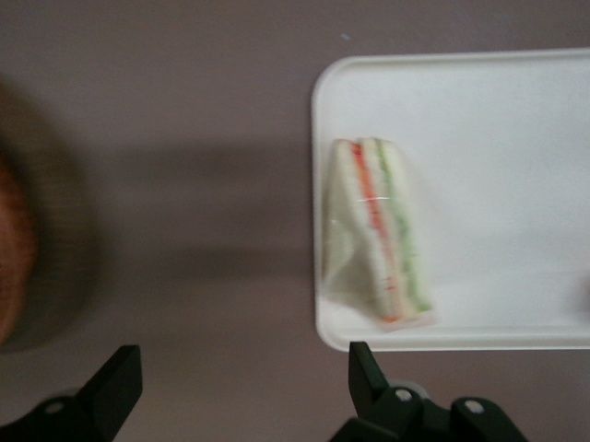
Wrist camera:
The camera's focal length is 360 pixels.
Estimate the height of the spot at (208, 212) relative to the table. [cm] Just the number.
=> 0.0
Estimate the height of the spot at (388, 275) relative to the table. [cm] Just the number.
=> 8.4
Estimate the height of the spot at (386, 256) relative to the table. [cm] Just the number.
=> 7.4
